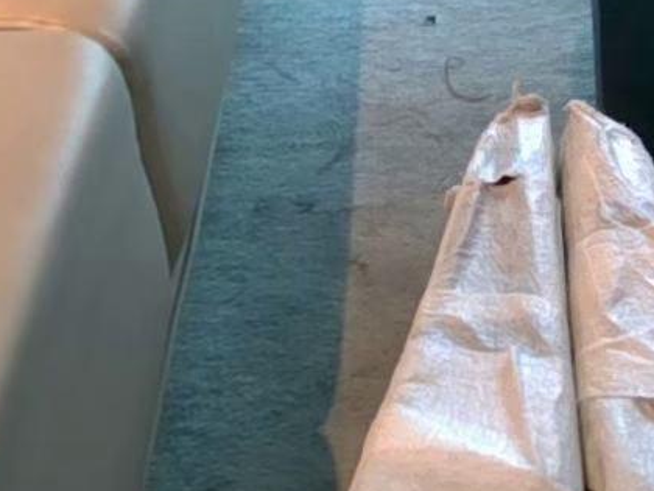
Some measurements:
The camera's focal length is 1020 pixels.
From the camera's viewpoint, the closer of the spot at pixel [63, 323] and the spot at pixel [324, 455] is the spot at pixel [63, 323].
The distance separating the spot at pixel [0, 290] and the spot at pixel [410, 130] is roughly 81.0 centimeters.
From where the picture was taken, the spot at pixel [0, 290] is about 49.6 centimeters away.
Between the spot at pixel [92, 55] and the spot at pixel [28, 328], the one closer to the camera is the spot at pixel [28, 328].
